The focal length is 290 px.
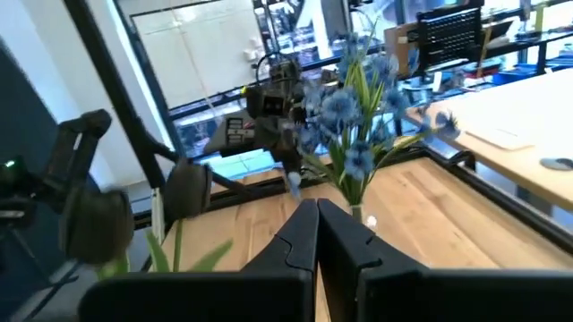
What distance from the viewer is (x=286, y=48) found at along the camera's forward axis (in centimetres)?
339.3

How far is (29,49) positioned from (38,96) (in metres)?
0.533

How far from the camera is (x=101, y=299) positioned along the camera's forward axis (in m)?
0.035

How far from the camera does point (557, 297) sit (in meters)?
0.035

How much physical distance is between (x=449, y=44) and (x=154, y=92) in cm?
286.7

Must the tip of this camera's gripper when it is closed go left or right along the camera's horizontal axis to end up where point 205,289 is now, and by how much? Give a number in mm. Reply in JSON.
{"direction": "left", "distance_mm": 21}

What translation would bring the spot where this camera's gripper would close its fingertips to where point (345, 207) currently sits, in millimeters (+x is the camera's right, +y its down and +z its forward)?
(113, 91, 566)

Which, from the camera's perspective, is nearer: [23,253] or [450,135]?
[450,135]

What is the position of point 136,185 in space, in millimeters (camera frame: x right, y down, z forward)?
(-1963, 311, 3639)

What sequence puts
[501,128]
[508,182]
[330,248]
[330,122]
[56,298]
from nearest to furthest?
[330,248]
[330,122]
[508,182]
[501,128]
[56,298]

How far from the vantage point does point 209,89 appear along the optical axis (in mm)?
3223

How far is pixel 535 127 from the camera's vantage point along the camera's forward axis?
2.685ft

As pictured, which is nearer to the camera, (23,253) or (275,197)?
(275,197)

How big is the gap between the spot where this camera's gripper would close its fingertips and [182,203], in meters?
0.138

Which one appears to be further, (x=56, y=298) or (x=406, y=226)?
(x=56, y=298)

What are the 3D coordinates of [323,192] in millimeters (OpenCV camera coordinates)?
(84, 84, 767)

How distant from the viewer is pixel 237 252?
61.6 centimetres

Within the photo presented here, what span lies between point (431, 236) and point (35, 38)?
11.893 feet

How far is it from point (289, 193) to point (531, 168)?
22.51 inches

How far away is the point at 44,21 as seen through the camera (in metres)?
2.812

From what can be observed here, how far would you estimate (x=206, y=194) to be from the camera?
22.1 centimetres

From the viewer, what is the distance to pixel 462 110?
1095 mm

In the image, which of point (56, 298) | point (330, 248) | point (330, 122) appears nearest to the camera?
point (330, 248)

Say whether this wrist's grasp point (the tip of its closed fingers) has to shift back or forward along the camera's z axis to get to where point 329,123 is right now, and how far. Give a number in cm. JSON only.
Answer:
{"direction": "forward", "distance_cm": 23.6}

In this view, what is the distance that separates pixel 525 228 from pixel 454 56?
2.275 metres

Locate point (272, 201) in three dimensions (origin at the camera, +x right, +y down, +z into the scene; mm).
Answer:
(-52, 110, 784)

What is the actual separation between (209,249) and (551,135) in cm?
91.7
